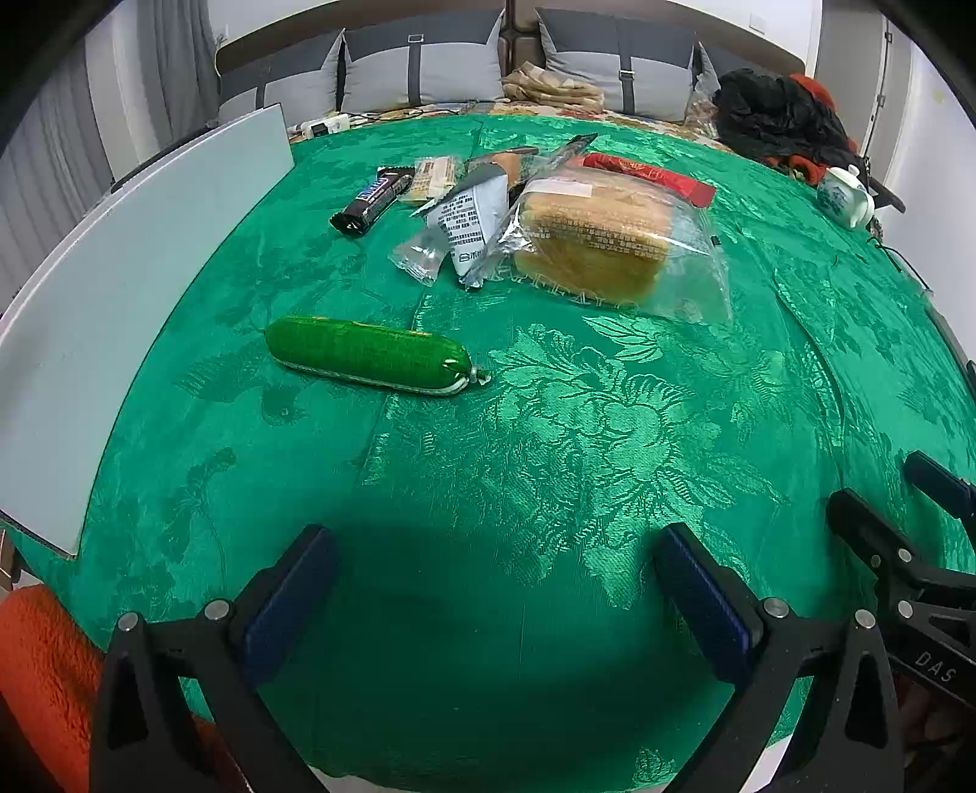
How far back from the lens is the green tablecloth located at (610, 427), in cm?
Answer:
Approximately 13.3 centimeters
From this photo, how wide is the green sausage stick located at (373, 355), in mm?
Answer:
Approximately 23 millimeters
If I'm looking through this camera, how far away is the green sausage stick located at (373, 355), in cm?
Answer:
Approximately 13.2 centimeters
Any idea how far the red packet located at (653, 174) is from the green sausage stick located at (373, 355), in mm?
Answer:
Approximately 257 millimeters
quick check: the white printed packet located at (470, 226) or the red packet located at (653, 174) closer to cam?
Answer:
The white printed packet
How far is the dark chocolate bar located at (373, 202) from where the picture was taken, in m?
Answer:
Approximately 0.220 meters
